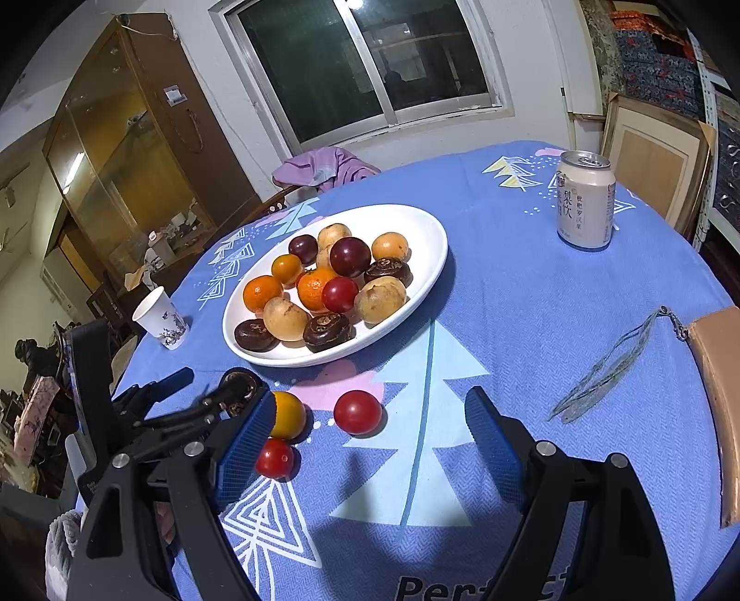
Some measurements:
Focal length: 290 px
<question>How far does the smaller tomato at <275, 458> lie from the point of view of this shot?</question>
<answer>6.6in</answer>
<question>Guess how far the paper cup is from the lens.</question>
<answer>13.3in</answer>
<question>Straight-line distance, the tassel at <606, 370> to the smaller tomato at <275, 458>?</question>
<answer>9.3in</answer>
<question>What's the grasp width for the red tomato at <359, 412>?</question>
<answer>1.2in</answer>
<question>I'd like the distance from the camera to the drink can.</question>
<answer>7.5in</answer>
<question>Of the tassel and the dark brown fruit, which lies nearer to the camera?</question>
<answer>the tassel</answer>
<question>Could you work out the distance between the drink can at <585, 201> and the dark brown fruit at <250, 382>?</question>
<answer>13.5in</answer>
